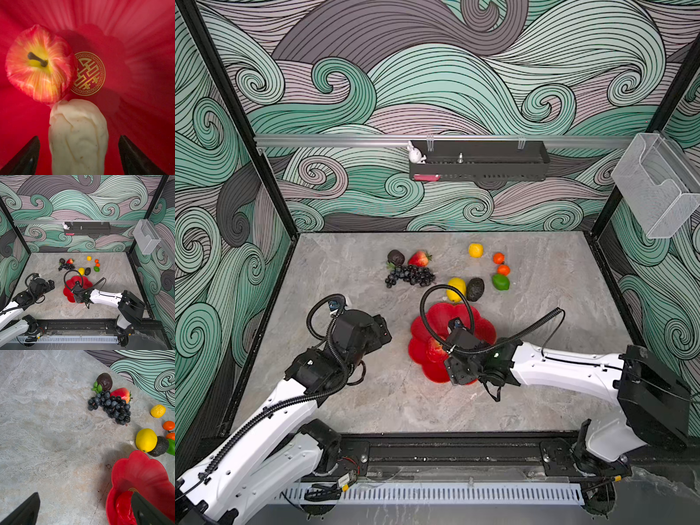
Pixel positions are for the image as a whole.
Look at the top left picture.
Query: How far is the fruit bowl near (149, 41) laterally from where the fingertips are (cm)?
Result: 9.2 centimetres right.
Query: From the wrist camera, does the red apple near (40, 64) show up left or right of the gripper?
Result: Left.
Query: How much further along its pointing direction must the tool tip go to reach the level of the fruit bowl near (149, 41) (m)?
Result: 0.077 metres.
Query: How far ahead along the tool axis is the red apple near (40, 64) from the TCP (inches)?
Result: 0.7 inches.
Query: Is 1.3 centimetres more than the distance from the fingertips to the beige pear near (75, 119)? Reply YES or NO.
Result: NO.
